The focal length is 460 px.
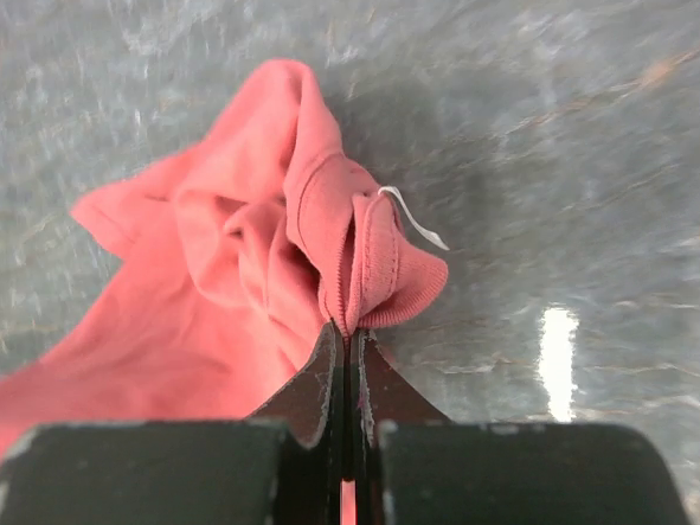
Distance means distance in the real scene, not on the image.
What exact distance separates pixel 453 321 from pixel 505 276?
0.046m

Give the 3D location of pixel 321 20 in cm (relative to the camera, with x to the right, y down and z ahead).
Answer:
(-2.1, -18.1, 34.8)

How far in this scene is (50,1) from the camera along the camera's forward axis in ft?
1.429

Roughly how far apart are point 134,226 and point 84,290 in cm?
10.0

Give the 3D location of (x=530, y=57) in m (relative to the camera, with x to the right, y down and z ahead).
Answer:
(0.118, -0.134, 0.301)

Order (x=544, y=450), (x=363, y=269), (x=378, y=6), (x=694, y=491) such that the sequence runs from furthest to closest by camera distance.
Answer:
1. (x=378, y=6)
2. (x=694, y=491)
3. (x=363, y=269)
4. (x=544, y=450)

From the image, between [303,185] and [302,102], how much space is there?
0.278 ft

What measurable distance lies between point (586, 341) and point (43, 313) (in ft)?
1.516

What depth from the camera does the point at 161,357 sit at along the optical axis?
1.101ft

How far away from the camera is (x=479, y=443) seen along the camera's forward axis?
3.3 centimetres

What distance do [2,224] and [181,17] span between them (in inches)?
10.56

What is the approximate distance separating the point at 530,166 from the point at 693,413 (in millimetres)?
178

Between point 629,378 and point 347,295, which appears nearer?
point 347,295

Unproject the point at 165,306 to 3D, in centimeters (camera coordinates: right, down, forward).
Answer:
(-13.9, 3.3, 34.8)

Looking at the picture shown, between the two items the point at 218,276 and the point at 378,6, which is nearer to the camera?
the point at 218,276

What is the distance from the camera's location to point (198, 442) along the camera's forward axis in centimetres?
3.3

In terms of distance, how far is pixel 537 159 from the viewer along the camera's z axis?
0.298 metres

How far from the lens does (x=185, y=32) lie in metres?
0.387

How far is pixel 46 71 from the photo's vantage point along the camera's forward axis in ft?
1.432

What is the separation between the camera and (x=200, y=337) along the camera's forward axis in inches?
13.29

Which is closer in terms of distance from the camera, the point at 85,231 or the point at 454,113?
the point at 454,113

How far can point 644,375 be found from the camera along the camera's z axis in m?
0.277

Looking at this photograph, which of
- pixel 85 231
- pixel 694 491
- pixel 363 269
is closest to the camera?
pixel 363 269
